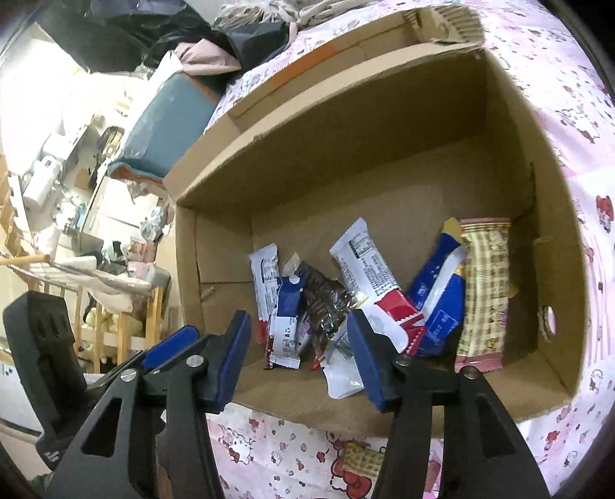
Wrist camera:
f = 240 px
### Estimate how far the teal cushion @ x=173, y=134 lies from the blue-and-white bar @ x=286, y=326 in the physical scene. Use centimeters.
58.0 centimeters.

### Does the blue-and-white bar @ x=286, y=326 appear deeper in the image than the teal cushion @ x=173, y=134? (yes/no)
No.

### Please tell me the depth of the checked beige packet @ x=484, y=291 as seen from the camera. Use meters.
0.103 meters.

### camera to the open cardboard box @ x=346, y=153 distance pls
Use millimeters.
169 millimeters.

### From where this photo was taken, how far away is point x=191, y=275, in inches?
8.2 inches.

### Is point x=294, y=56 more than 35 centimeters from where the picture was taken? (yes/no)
Yes.

